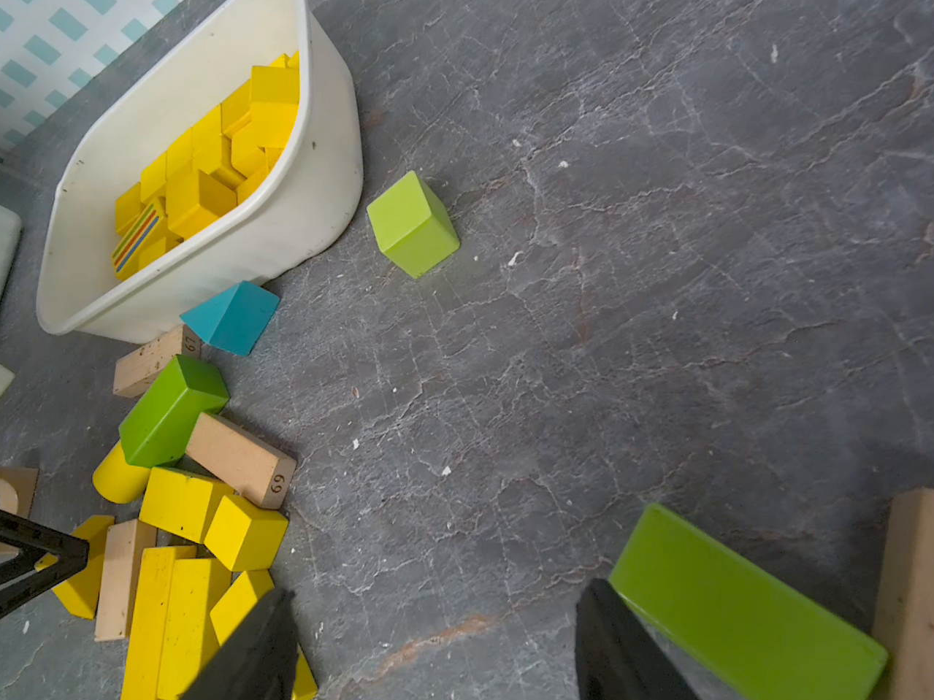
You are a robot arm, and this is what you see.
If this photo were rotated 180 degrees, would the white tub at pixel column 297, row 212 end up left of centre? No.
If the green brick at pixel column 779, row 647 were pushed straight toward the green cube at pixel column 414, row 231, which way would it move from the camera's view, right or left? Left.
Would tapping the white tub at pixel column 297, row 212 from the right move it closer to the middle of the image? No.
Along the camera's left-right direction, which way would the green cube at pixel column 414, row 231 have to move to get closer to the green brick at pixel column 779, row 647: left or right? Right.
